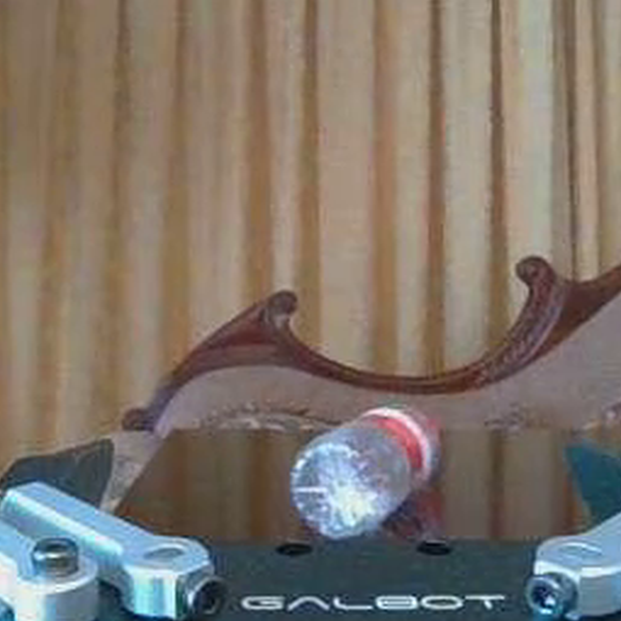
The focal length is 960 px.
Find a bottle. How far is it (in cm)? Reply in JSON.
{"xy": [351, 478], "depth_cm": 57.5}
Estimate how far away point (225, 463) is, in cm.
76.9
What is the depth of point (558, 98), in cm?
261.5
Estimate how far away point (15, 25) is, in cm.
262.8
